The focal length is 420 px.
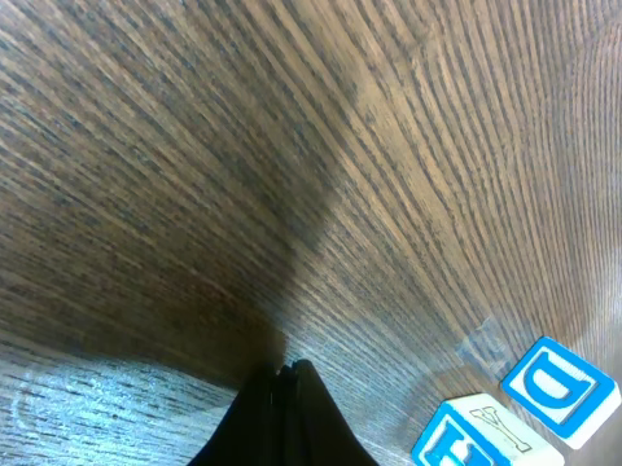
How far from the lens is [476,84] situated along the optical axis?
90 mm

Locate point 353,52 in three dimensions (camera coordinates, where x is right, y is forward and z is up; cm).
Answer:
(0.7, 7.0, 3.0)

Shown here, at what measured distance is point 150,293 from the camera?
0.070 metres

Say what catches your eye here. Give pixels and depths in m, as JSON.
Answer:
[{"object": "blue-framed cube", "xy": [474, 438], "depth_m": 0.151}]

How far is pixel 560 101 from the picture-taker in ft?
0.359

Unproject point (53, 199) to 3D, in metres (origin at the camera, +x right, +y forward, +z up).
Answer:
(-0.035, 0.055, 0.005)

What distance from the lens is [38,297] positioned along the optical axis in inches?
2.37

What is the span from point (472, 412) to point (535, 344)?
44 millimetres

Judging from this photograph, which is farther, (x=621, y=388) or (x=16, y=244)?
(x=621, y=388)

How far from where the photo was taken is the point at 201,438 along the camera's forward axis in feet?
0.313

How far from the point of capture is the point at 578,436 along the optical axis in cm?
16.5

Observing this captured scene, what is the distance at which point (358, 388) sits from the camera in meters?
0.123

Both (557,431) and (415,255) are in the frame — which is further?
(557,431)

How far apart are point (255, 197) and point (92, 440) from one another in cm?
5.7

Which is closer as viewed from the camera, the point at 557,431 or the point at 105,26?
the point at 105,26

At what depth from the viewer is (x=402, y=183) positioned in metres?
0.092

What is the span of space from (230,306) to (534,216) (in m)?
0.098
